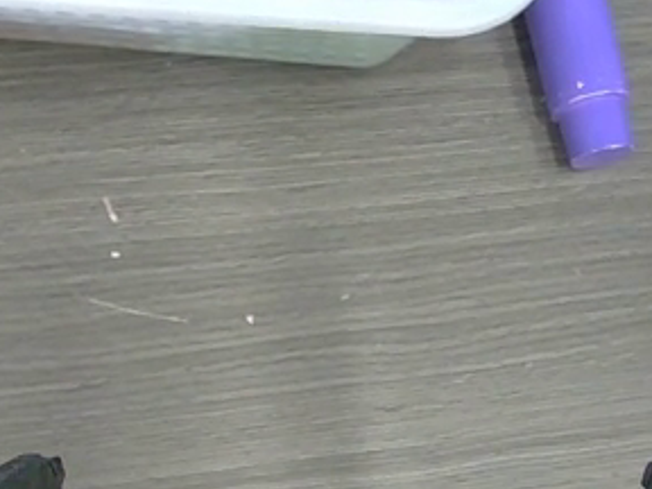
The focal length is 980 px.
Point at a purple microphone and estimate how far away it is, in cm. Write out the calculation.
Pixel: (580, 32)
Edges: (527, 27), (609, 7)
Apparent size = sqrt((609 - 527)**2 + (27 - 7)**2) = 84 px
Real size ~ 3.2 cm
Distance = focal length * real size / apparent size = 980 * 3.2 / 84 = 37.3 cm
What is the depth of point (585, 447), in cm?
37.3
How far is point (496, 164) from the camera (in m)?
0.389
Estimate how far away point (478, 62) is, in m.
0.396
